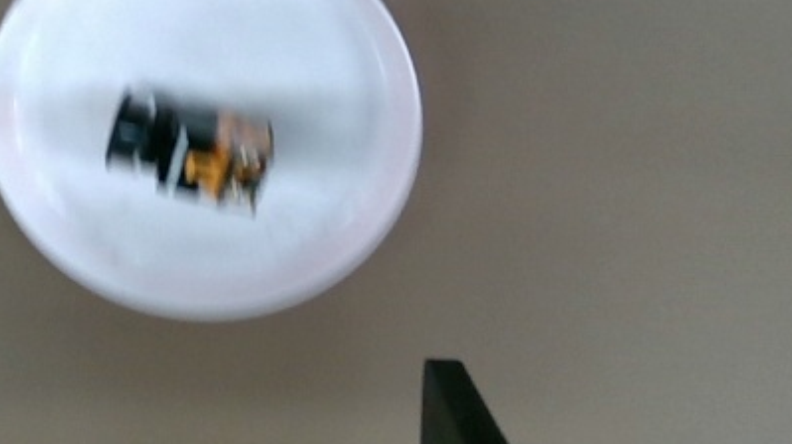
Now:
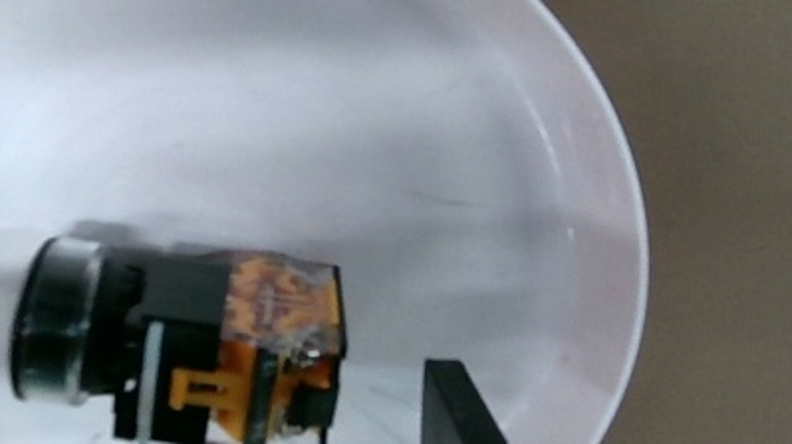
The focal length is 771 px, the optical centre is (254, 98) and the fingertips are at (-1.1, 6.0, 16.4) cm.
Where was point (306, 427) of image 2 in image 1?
[247, 200]
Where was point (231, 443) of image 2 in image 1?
[211, 204]
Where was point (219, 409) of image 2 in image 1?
[207, 186]
